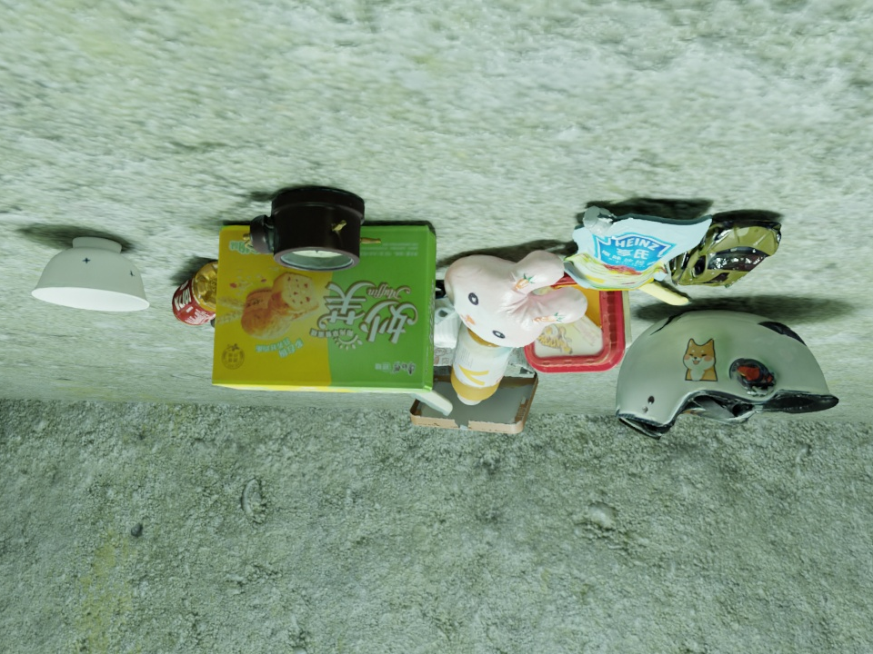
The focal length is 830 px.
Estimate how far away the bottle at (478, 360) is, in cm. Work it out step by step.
Opposite edges: (485, 340), (465, 404)
Real size ~ 8.3 cm
Size in the image = sqrt((485 - 465)**2 + (404 - 340)**2) = 67 px
Depth = focal length * real size / size in the image = 830 * 8.3 / 67 = 102.8 cm
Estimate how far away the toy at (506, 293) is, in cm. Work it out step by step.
Opposite edges: (450, 298), (586, 298)
Real size ~ 14.4 cm
Size in the image = 586 - 450 = 136 px
Depth = focal length * real size / size in the image = 830 * 14.4 / 136 = 87.9 cm
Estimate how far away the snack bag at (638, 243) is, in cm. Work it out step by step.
Opposite edges: (573, 230), (701, 241)
Real size ~ 12.0 cm
Size in the image = sqrt((701 - 573)**2 + (241 - 230)**2) = 128 px
Depth = focal length * real size / size in the image = 830 * 12.0 / 128 = 77.8 cm
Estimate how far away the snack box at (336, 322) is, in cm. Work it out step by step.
Opposite edges: (216, 307), (433, 307)
Real size ~ 21.1 cm
Size in the image = 433 - 216 = 217 px
Depth = focal length * real size / size in the image = 830 * 21.1 / 217 = 80.7 cm
